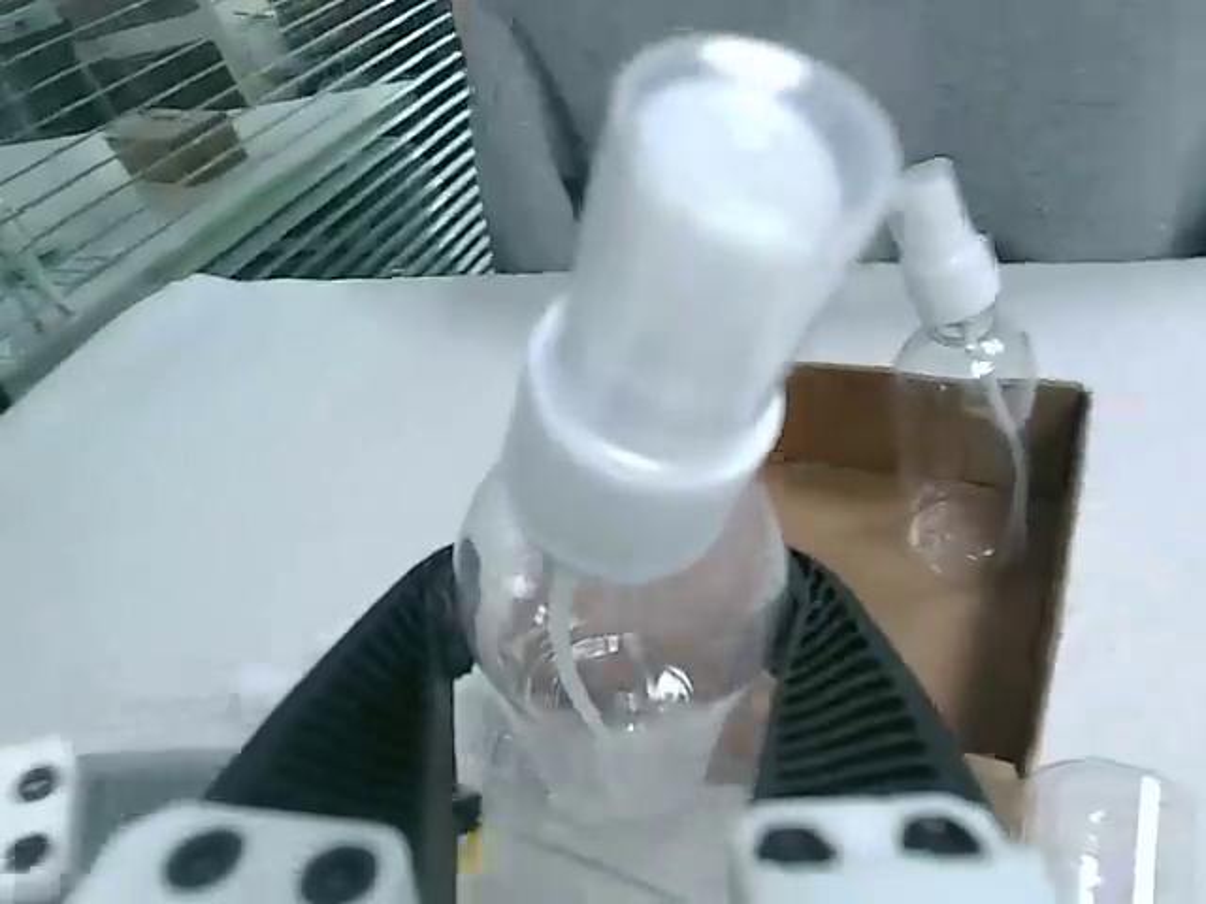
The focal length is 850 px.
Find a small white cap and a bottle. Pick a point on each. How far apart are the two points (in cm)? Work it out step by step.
Small white cap: pixel (948, 262), depth ≈ 24.5 cm
Bottle: pixel (965, 368), depth ≈ 25.8 cm
Gap across the image ≈ 3.1 cm
Depth gap = 25.8 - 24.5 = 1.3 cm
Straight-line distance = √(gap across the image² + depth gap²) = √(3.1² + 1.3²) = 3.4 cm
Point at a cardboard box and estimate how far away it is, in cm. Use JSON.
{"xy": [982, 641], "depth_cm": 29.4}
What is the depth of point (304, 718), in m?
0.091
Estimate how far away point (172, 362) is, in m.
0.619
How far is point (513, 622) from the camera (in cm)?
11.4
